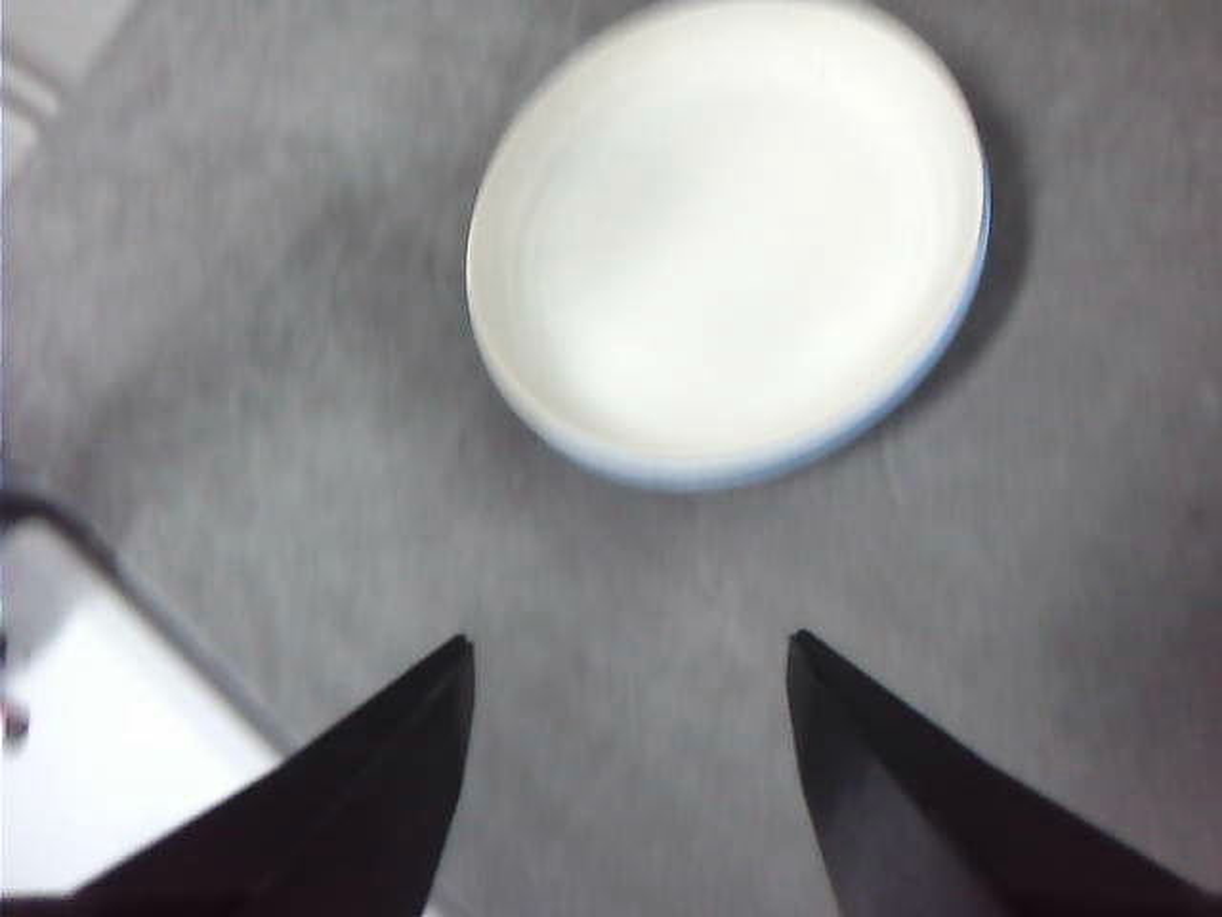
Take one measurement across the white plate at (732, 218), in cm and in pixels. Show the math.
Actual size ≈ 20.7 cm
Opposite edges: (468, 244), (984, 244)
Apparent size = 984 - 468 = 516 px
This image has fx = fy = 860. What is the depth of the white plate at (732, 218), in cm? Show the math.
Depth = focal length × actual size / apparent size = 860 × 20.7 / 516 = 34.5 cm
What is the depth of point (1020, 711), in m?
0.266
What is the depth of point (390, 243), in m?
0.445
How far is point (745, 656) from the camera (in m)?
0.306
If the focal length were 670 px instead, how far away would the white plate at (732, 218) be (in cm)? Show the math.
Depth = focal length × actual size / apparent size = 670 × 20.7 / 516 = 26.9 cm
